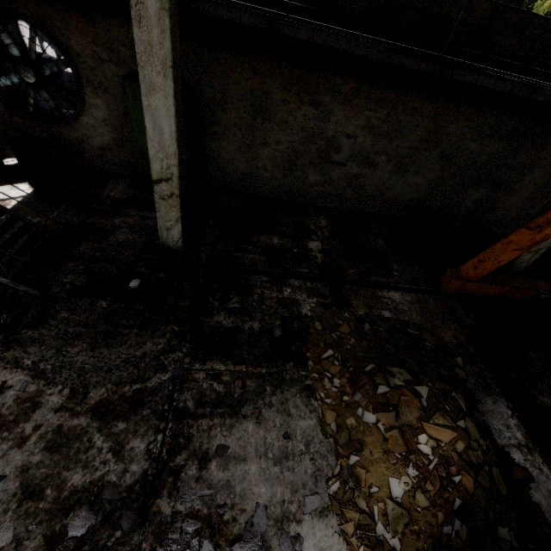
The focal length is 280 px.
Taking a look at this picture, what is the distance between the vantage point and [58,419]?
11.2 ft

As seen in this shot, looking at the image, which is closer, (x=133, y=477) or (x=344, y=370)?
(x=133, y=477)

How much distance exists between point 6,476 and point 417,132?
984 centimetres

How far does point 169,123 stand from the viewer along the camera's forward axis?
4.20m

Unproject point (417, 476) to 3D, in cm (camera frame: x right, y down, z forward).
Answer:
(173, 244, 334)

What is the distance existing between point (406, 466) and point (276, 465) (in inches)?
63.3

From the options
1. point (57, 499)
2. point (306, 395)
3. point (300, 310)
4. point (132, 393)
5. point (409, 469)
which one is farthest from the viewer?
point (300, 310)

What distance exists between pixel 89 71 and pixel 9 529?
7.95 metres

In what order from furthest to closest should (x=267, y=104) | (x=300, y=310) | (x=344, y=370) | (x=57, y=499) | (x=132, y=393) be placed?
(x=267, y=104), (x=300, y=310), (x=344, y=370), (x=132, y=393), (x=57, y=499)

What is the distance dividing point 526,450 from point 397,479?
2.56 m

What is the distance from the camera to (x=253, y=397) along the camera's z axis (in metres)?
4.05

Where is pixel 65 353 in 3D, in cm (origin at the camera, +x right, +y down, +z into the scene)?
(-305, 113, 399)

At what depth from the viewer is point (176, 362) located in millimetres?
4207

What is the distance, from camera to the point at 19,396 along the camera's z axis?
3.51 m

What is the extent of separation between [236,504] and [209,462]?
0.54 metres

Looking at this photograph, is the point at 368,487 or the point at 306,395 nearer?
the point at 368,487

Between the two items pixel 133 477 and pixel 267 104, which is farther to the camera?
pixel 267 104

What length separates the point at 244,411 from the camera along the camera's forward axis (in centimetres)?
388

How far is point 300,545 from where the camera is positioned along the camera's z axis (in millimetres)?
3006

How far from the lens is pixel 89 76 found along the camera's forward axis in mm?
6180

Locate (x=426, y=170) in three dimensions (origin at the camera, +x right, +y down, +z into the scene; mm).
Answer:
(4368, -3024, 7965)

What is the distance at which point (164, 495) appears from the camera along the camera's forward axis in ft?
10.2

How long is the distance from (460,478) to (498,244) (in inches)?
170
